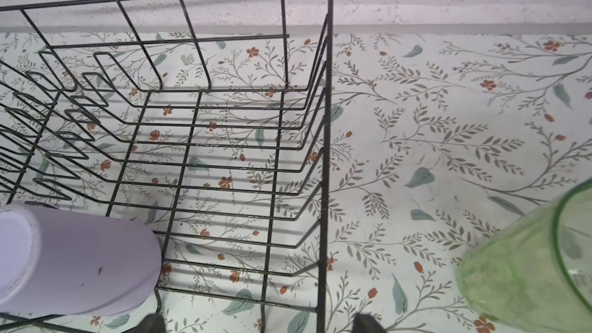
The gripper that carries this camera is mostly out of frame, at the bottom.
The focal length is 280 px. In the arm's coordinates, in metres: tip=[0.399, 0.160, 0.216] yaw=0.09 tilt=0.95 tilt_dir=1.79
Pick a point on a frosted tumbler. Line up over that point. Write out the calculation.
Frosted tumbler: pixel (43, 261)
Spot straight below the gripper: (296, 326)
Gap right in the image ≈ -0.142 m
Gap up in the image ≈ 0.035 m
Image right, in the arm's axes = (cos(yaw), sin(yaw)) = (cos(0.09), sin(0.09)) = (0.996, 0.090)
Image up, in the arm's axes = (-sin(yaw), cos(yaw)) = (-0.090, 0.996)
Move = gap right × image right + gap up × image up = -0.142 × (0.996, 0.090) + 0.035 × (-0.090, 0.996) = (-0.145, 0.022) m
Goal = tip + move = (0.399, 0.160) + (-0.145, 0.022) = (0.254, 0.182) m
Length of the move = √((-0.145)² + 0.022²) = 0.147 m
Lined up already (within 0.02 m)? 0.147 ≥ 0.02, so no
